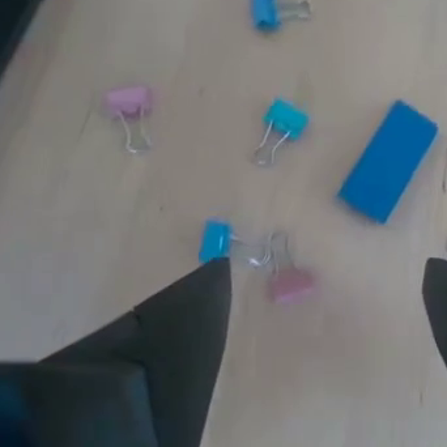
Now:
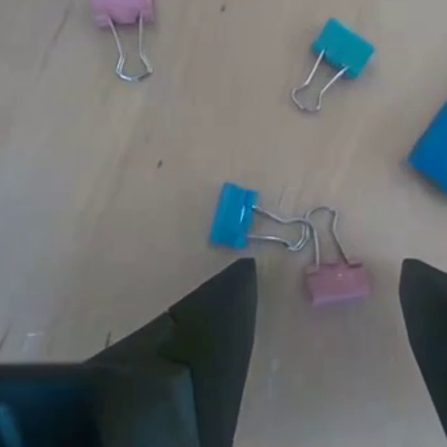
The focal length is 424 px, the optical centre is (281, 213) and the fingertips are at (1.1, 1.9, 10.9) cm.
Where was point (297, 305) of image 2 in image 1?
[264, 305]
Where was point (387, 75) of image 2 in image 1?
[321, 134]
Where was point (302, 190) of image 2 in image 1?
[263, 221]
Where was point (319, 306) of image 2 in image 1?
[280, 305]
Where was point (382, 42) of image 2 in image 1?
[316, 111]
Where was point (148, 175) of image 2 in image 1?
[152, 218]
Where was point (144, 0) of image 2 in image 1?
[143, 97]
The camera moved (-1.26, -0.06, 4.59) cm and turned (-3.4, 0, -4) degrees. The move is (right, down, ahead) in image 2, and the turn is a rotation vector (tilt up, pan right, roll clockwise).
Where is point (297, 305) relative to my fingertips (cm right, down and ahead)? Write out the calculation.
Same point in image 1: (264, 305)
Lens distortion: small
Without the rotation = (264, 305) rotated by (3.4, 0, 4) degrees = (259, 278)
Disparity in x = 259 - 297 = -38 px
Pixels from centre = 259 - 281 = -22 px
Depth = (focal length * move right - pixels from centre * move ahead) / disparity = (424 * (-1.26) - (-22) * 4.59) / (-38) = (-534.24 - (-100.98)) / (-38) = -433.26 / (-38) = 11.4 cm
Right of the camera = (x - centre x) * depth / focal length = (297 - 281) * 11.4 / 424 = 0.4 cm
Down from the camera = (y - centre y) * depth / focal length = (305 - 213) * 11.4 / 424 = 2.5 cm
From the fingertips = (right, down, depth) - fingertips = (0.4, 2.5, 11.4) - (1.1, 1.9, 10.9) = (-0.7, 0.6, 0.5) cm
Between the fingers? yes
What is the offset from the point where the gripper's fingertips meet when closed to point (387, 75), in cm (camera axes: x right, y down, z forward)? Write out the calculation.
Same point in image 1: (321, 134)
Lens distortion: small
Without the rotation = (321, 134) rotated by (3.4, 0, 4) degrees = (328, 111)
Disparity in x = 328 - 387 = -59 px
Pixels from centre = 328 - 281 = 47 px
Depth = (focal length * move right - pixels from centre * move ahead) / disparity = (424 * (-1.26) - 47 * 4.59) / (-59) = (-534.24 - 215.73) / (-59) = -749.97 / (-59) = 12.7 cm
Right of the camera = (x - centre x) * depth / focal length = (387 - 281) * 12.7 / 424 = 3.2 cm
Down from the camera = (y - centre y) * depth / focal length = (75 - 213) * 12.7 / 424 = -4.1 cm
From the fingertips = (right, down, depth) - fingertips = (3.2, -4.1, 12.7) - (1.1, 1.9, 10.9) = (2.1, -6.0, 1.8) cm
Between the fingers? no
